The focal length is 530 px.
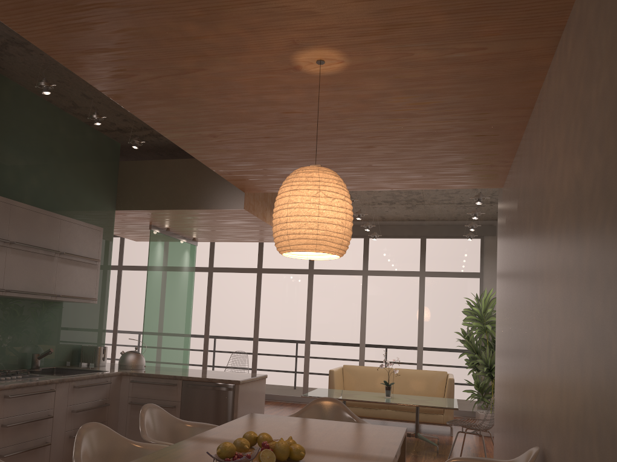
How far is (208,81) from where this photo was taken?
3.20 meters

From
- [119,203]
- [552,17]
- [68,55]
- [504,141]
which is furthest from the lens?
[119,203]

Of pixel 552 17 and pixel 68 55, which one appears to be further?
pixel 68 55

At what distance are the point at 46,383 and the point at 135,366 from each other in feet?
3.98

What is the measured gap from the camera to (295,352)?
975cm

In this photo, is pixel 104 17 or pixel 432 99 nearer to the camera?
pixel 104 17

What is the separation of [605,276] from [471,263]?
7834 mm

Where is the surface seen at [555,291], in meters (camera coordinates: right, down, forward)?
(1.14, 0.28, 2.45)

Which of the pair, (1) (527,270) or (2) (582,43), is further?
(1) (527,270)

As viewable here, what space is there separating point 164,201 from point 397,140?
9.91ft

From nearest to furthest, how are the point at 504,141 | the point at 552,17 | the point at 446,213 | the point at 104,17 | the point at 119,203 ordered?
the point at 552,17 → the point at 104,17 → the point at 504,141 → the point at 119,203 → the point at 446,213

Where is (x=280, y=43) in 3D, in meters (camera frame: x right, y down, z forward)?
(-0.14, -0.92, 2.74)

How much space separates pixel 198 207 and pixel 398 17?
3.79 metres

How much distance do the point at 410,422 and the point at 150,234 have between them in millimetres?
4380

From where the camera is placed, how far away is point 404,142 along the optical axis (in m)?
4.02

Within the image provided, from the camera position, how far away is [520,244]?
369 centimetres

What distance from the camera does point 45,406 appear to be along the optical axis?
3.97 m

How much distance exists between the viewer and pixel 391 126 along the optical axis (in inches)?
147

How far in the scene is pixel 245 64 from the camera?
298cm

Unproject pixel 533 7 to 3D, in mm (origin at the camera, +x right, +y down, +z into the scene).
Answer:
(952, -940, 2367)

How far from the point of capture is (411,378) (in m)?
7.96

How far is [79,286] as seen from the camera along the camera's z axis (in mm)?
4889

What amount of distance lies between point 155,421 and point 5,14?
2375 millimetres
